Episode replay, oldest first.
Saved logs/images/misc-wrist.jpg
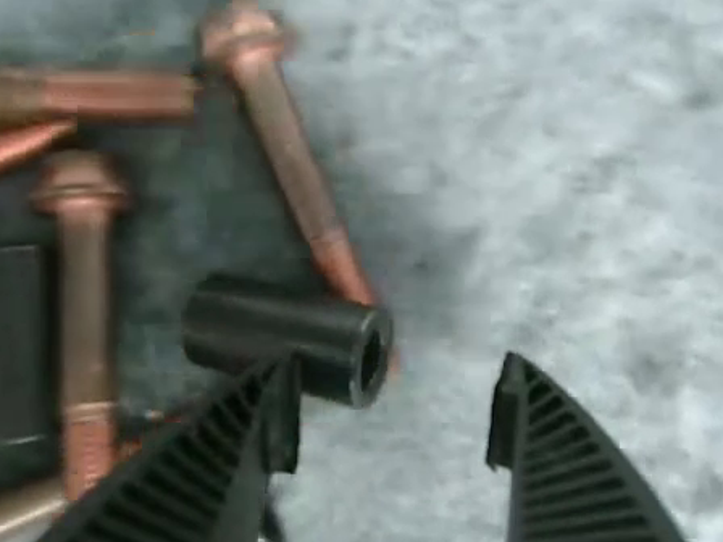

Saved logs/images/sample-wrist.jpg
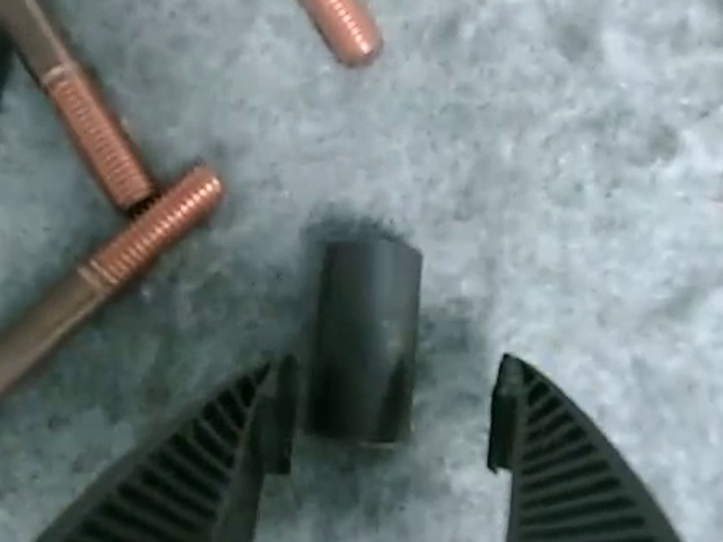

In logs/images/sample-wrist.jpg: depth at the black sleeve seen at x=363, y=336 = 121 mm.
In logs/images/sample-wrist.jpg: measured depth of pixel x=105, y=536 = 86 mm.
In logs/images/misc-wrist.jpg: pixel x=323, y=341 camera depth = 125 mm.
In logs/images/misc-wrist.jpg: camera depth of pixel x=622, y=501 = 92 mm.
